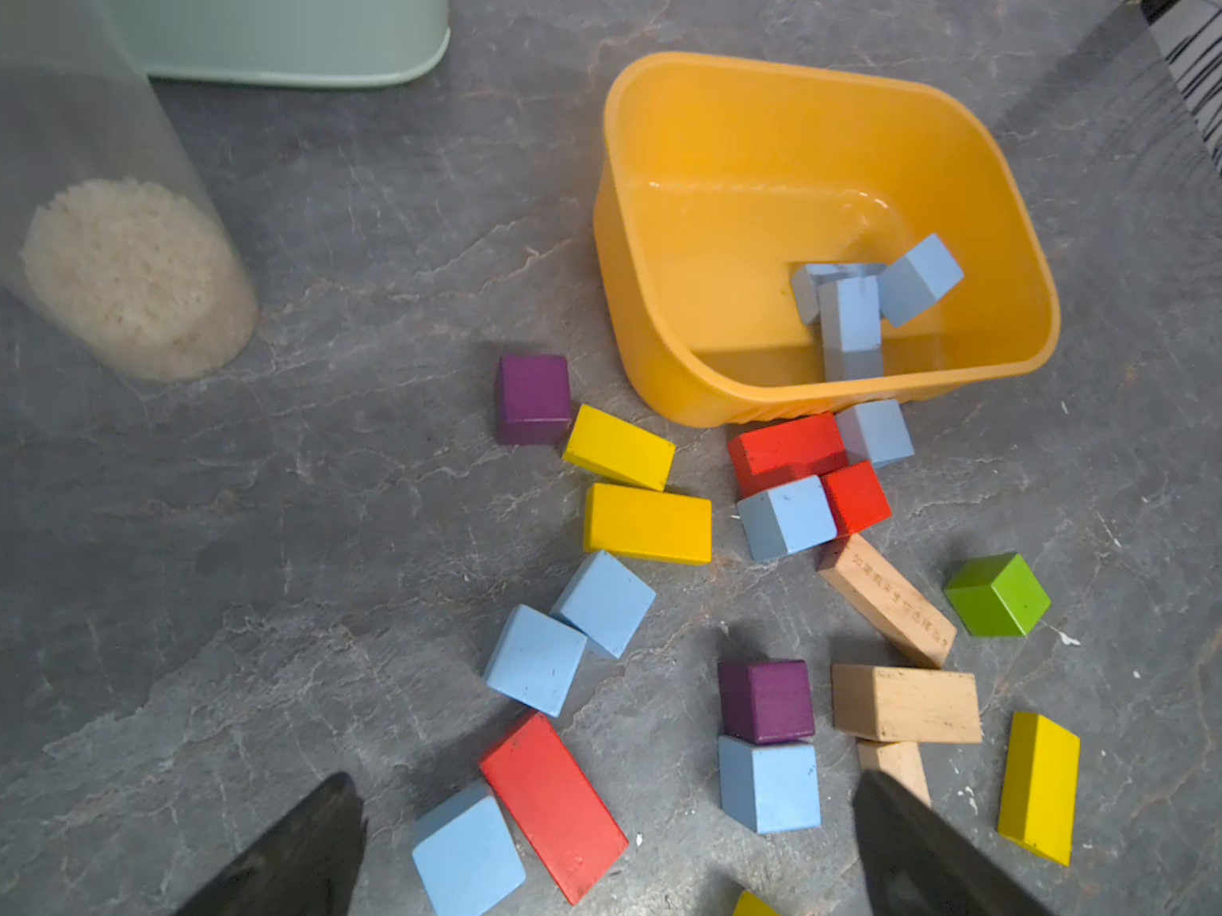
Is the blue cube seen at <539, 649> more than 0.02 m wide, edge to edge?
yes
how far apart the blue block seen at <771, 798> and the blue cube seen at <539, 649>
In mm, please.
I'd say 110 mm.
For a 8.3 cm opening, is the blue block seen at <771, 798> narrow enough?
yes
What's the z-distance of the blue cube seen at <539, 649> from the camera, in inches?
It's 7.9 in away.
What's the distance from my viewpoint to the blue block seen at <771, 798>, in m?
The camera is 0.213 m from the blue block seen at <771, 798>.
